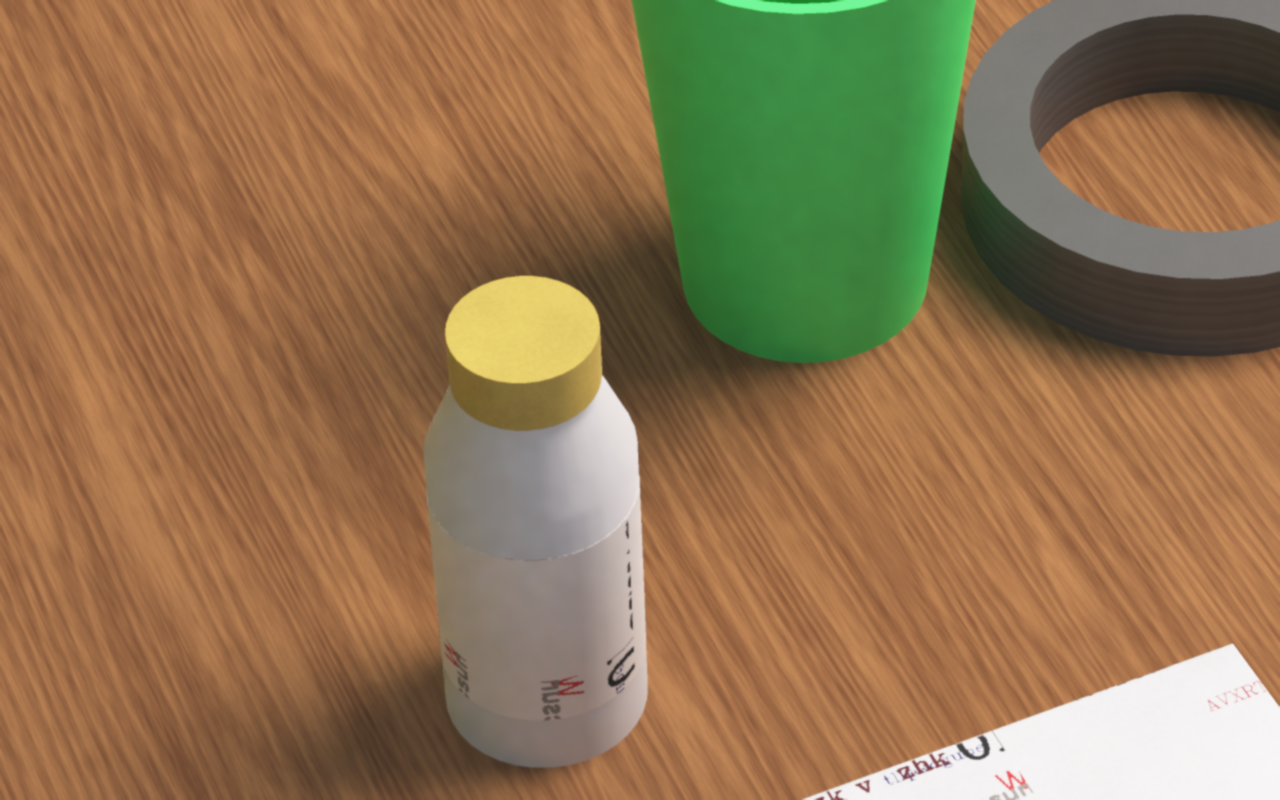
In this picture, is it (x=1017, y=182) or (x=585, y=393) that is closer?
(x=585, y=393)

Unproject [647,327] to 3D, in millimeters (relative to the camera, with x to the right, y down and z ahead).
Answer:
(2, -17, 1017)

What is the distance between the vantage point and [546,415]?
862mm

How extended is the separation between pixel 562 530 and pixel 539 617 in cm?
2.5

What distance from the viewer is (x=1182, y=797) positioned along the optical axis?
0.82 meters

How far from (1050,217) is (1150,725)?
195 mm

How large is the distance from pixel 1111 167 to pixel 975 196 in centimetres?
4.5

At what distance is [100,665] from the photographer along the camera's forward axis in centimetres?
94.9

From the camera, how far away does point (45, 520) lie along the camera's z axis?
98.0 cm

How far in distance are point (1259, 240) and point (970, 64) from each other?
0.11 metres

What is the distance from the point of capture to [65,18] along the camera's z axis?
1.10m

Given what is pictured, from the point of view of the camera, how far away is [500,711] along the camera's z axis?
3.001 feet

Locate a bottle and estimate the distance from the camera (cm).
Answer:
[535, 530], 87.4 cm

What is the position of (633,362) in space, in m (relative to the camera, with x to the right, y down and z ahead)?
(-0.001, -0.008, 1.009)

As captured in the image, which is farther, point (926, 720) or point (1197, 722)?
point (926, 720)

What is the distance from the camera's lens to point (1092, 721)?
2.754ft

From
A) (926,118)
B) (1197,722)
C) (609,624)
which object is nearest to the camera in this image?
(1197,722)

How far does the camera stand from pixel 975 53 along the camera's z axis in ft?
3.55
